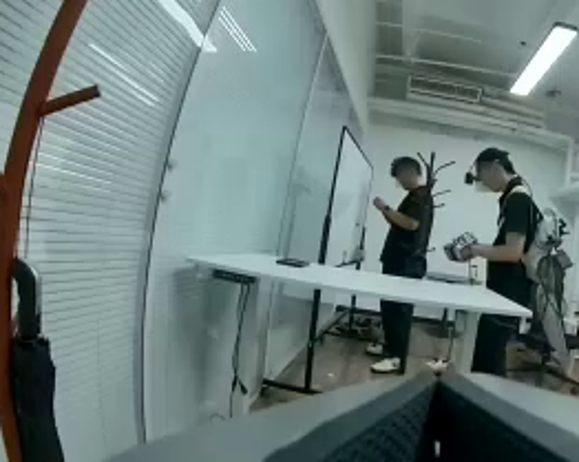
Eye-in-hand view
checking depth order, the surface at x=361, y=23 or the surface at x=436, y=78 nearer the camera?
the surface at x=361, y=23
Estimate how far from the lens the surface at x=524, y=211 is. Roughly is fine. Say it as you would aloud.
one hundred thirty-five centimetres
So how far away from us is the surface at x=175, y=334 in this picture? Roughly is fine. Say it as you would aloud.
one hundred twenty-two centimetres
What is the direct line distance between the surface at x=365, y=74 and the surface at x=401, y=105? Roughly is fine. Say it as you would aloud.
sixty-two centimetres
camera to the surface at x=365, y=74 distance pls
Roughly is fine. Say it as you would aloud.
three hundred twenty-one centimetres
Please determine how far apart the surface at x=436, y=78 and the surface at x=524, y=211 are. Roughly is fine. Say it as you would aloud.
two hundred sixty-seven centimetres
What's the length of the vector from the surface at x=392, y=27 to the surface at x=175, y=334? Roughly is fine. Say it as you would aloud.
three hundred thirty-nine centimetres
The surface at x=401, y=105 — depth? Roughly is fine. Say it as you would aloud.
three hundred fifty-three centimetres
